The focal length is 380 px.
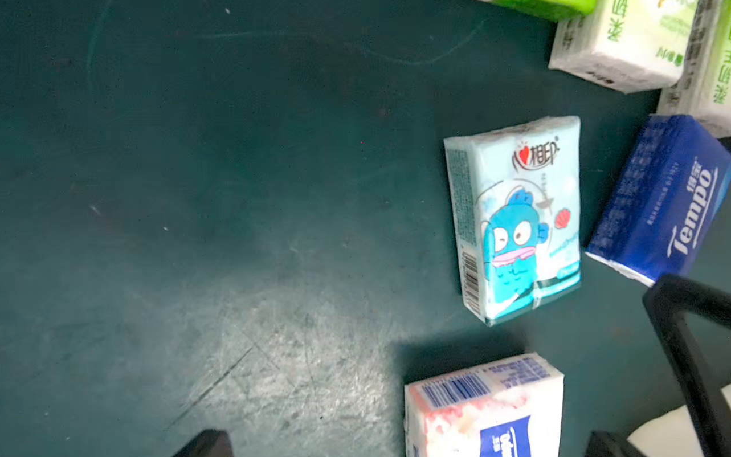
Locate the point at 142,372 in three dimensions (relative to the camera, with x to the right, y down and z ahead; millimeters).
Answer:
(-80, 49, 149)

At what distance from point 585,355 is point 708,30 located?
0.538ft

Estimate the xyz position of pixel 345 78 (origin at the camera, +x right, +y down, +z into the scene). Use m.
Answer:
(-0.006, -0.052, 0.145)

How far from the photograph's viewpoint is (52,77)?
12.6cm

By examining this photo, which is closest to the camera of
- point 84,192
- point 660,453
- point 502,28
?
point 84,192

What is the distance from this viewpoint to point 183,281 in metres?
0.146

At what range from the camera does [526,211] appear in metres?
0.143

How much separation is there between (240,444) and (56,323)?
0.078 meters

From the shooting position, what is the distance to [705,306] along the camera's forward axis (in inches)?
4.49

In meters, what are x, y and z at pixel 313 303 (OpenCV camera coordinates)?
(-0.020, 0.029, 0.159)

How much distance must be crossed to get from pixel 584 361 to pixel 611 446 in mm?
150

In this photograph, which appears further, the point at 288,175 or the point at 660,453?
the point at 660,453

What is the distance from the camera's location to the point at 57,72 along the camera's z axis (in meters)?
0.126

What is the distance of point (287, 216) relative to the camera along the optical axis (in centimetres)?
15.0

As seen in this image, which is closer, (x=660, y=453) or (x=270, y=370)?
(x=270, y=370)

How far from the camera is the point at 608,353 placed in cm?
21.1

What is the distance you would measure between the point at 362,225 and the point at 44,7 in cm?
11.2

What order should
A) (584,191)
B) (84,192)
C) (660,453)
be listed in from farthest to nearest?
(660,453) → (584,191) → (84,192)

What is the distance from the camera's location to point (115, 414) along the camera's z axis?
0.490 feet

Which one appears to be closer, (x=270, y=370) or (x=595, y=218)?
(x=270, y=370)

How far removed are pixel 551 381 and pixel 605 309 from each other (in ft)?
0.215

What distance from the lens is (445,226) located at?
0.168 metres

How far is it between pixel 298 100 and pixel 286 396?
0.367 feet
